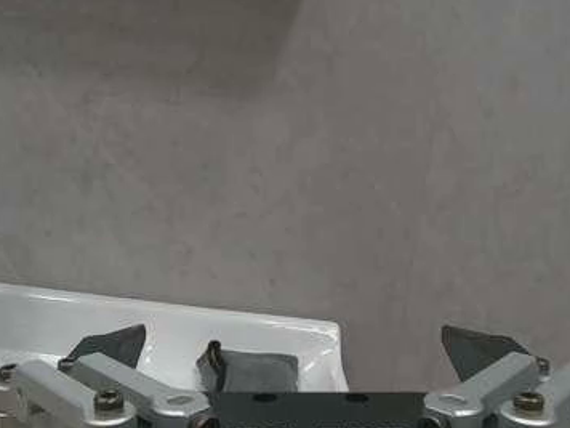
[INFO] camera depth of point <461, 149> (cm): 70
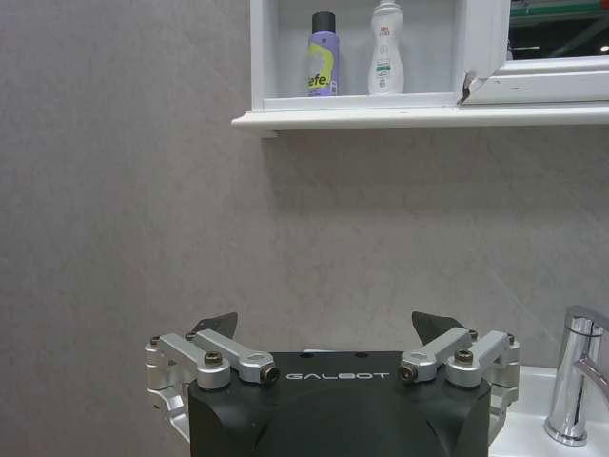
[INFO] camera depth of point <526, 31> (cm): 47
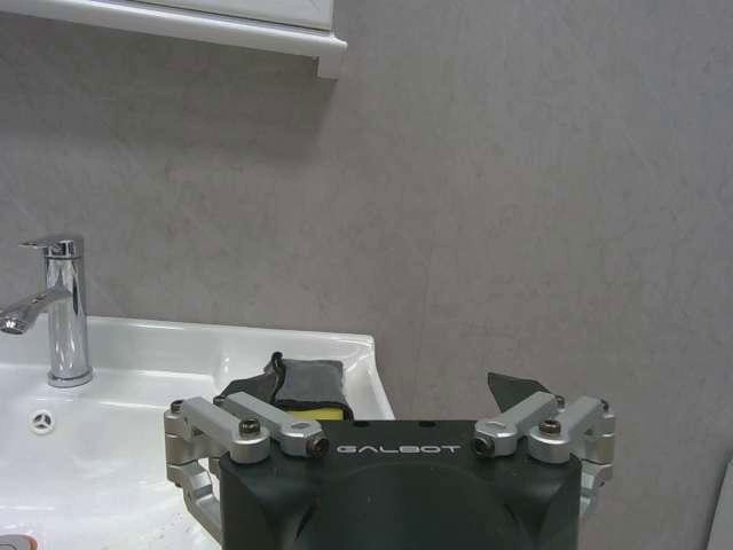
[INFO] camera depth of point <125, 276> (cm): 62
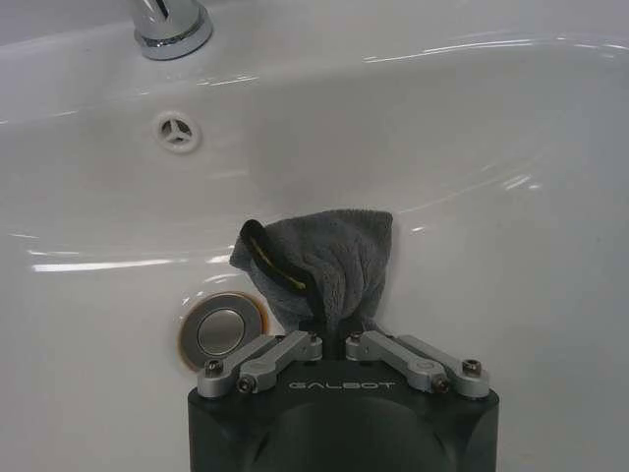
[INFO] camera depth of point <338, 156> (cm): 24
